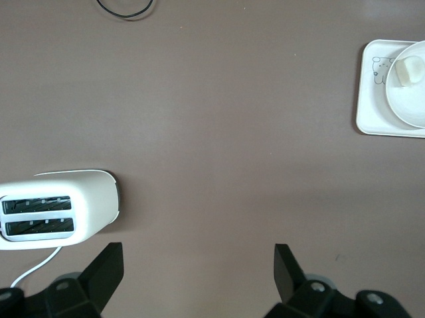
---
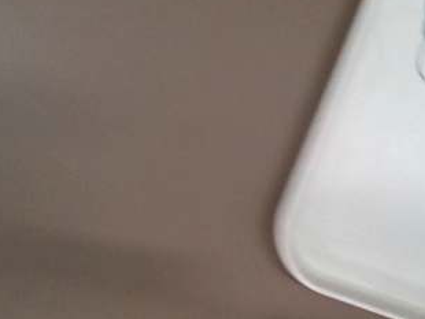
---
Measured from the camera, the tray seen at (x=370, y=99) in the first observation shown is 61.2 centimeters away.
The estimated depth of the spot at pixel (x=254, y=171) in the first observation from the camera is 62.6 centimeters.
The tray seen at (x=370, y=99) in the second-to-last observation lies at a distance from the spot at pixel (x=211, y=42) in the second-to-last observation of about 40.2 centimeters.
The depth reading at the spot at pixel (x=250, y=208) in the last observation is 27.3 centimeters.
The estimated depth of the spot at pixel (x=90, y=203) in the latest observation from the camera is 27.2 centimeters.
